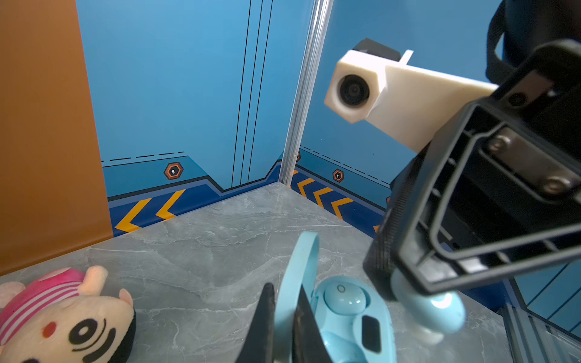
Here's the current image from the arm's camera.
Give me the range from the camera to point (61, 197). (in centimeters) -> It's roughly 36.6 centimeters from the lens.
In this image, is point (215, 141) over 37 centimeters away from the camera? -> Yes.
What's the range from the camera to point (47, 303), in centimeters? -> 24.5 centimeters or so.
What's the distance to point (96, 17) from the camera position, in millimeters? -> That's 319 millimeters.
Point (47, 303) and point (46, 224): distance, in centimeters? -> Around 19.4 centimeters, point to point.
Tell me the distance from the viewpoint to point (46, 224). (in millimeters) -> I'd estimate 364 millimeters.
